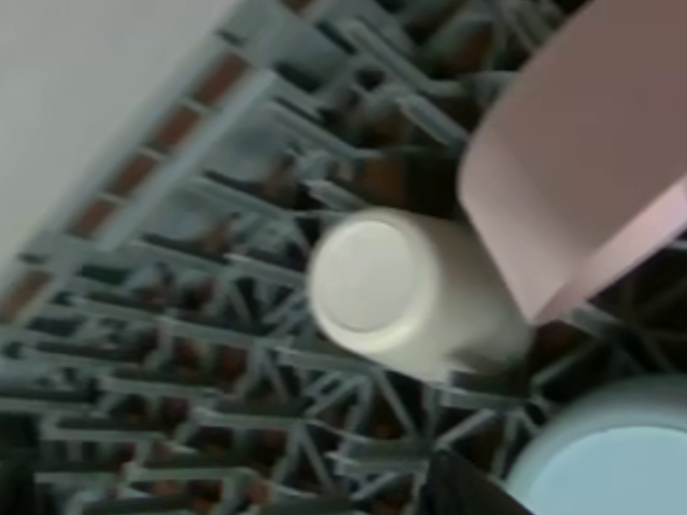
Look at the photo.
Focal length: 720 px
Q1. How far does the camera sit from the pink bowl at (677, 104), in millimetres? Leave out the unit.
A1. 169

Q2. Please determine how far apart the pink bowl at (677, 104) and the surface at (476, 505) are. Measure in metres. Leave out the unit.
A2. 0.119

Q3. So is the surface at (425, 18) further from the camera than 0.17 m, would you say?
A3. yes

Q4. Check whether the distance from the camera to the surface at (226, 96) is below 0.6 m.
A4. yes

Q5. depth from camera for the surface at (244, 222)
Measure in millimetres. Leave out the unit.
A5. 441

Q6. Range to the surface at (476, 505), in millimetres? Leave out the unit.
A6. 83

